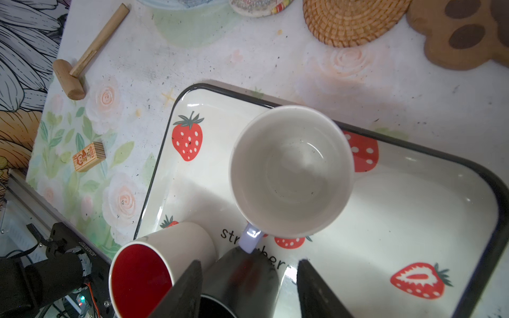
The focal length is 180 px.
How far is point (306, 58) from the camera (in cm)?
20.9
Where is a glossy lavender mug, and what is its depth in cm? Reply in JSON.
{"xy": [292, 158], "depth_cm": 20.8}
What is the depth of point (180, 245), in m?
0.19
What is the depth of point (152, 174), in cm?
25.6
